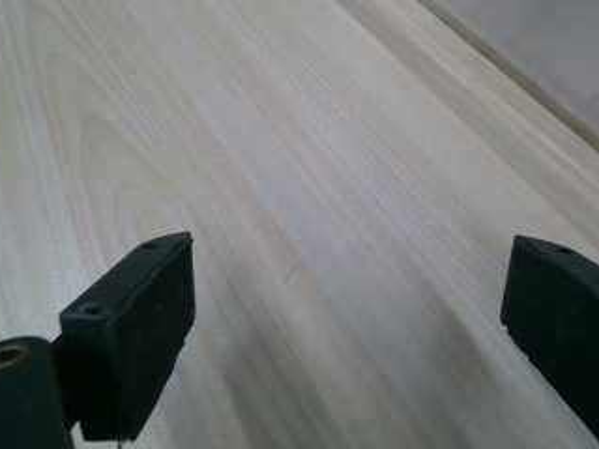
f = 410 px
Let me know the depth of the spot at pixel <85, 40>. Measure in centimetres. Reply in plain English.

18.1 centimeters.

What's the range from the camera to the spot at pixel <470, 420> in centimetres? Reply in plain English.

Somewhere near 10.4 centimeters.

What is the true 3D distance from the spot at pixel <85, 40> to the spot at pixel <403, 337> in centimetres? Reply in plain English.

It's about 18.1 centimeters.

distance from the spot at pixel <231, 47> to the spot at pixel <122, 86> in centimetres? Reply in plain English.

The distance is about 4.8 centimeters.

Can you see whether the spot at pixel <231, 47> or the spot at pixel <403, 337> is farther from the camera? Reply in plain English.

The spot at pixel <231, 47> sits farther back.

distance camera the spot at pixel <412, 88>
Measure in centimetres. Reply in plain English.

About 15.8 centimeters.

Please estimate how far the spot at pixel <412, 88> lies from the spot at pixel <470, 420>. Measure in centimetres. Reply in plain English.

roughly 11.7 centimeters

Find the distance between the spot at pixel <270, 128> and the camera. Measure in centimetres. Reply in plain English.

Looks like 15.2 centimeters.

